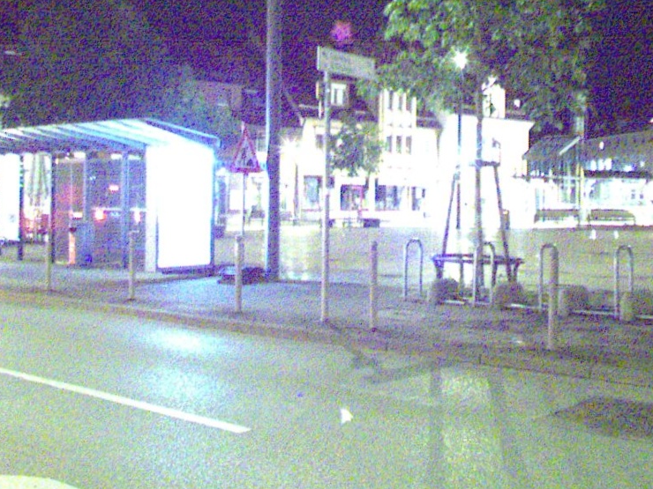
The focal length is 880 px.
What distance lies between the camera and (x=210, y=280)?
48.6ft

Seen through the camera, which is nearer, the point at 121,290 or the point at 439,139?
the point at 121,290

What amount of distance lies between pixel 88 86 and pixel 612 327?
2529 cm

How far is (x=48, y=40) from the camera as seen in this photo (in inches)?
1214

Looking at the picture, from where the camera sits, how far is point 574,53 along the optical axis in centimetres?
1116

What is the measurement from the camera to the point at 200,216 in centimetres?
1498

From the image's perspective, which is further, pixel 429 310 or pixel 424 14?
pixel 424 14

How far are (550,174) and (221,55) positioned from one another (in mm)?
21038

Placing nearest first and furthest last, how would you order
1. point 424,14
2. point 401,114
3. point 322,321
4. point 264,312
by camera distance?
point 322,321 → point 264,312 → point 424,14 → point 401,114

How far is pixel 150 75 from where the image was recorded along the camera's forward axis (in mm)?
34803

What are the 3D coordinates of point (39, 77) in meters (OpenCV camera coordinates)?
(-11.40, -6.43, 34.14)

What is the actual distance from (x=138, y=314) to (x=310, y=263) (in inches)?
335

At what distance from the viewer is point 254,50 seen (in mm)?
56304

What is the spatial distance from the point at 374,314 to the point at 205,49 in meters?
45.1

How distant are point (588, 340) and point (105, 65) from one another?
25.9 metres

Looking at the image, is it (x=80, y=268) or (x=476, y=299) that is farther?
(x=80, y=268)

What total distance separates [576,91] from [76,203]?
10.2 metres

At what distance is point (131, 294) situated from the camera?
1175 centimetres

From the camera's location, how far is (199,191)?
1488 cm

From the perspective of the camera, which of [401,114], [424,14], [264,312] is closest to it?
[264,312]

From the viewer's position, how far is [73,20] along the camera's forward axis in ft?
112

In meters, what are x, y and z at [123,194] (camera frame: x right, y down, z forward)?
(-3.90, -0.95, 16.76)

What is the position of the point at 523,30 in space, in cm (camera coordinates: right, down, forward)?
(287, -305, 1282)
